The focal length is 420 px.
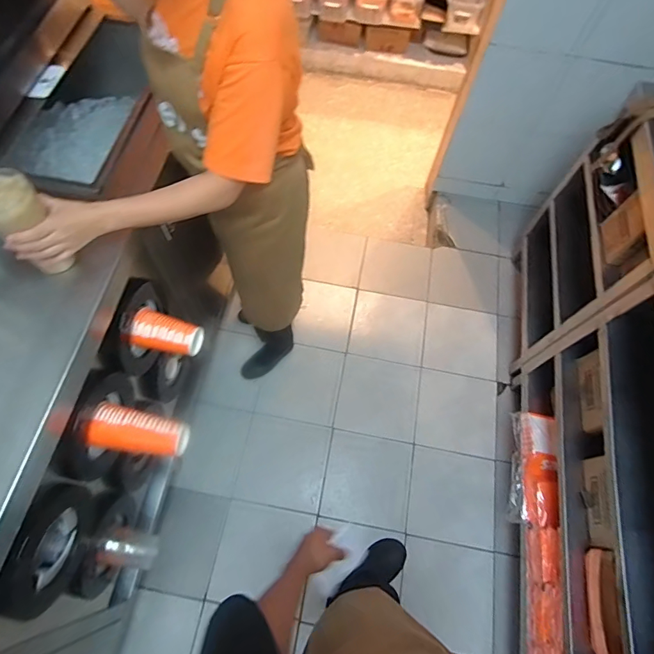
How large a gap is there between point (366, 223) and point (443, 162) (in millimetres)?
457

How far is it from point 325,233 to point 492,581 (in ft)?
4.90

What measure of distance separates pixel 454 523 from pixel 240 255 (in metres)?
1.11

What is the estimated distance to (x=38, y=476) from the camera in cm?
63.9

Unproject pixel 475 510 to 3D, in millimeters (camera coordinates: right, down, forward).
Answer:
(501, 617, 1425)

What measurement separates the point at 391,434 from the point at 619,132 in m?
1.15

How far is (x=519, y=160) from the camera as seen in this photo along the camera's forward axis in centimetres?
185.6

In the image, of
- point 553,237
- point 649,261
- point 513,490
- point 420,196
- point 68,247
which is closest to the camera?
point 68,247

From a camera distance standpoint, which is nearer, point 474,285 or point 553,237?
point 553,237

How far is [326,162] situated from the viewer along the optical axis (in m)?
2.30

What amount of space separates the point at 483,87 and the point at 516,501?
1.58m

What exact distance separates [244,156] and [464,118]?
4.924 ft

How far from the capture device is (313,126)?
2462 millimetres

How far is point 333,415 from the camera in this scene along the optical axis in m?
1.54

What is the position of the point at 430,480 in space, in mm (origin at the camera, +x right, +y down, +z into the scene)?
(360, 533, 1474)

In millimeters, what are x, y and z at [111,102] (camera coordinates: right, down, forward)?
(-592, -618, 1164)

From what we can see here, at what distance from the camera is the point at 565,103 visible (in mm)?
1633

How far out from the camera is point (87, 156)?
3.711ft

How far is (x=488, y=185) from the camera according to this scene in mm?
1979

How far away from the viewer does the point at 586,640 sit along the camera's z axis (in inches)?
38.08

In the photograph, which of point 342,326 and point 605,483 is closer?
point 605,483

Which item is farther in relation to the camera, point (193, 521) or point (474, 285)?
point (474, 285)

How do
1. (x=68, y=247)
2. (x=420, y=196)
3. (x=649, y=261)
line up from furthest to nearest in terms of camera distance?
1. (x=420, y=196)
2. (x=649, y=261)
3. (x=68, y=247)
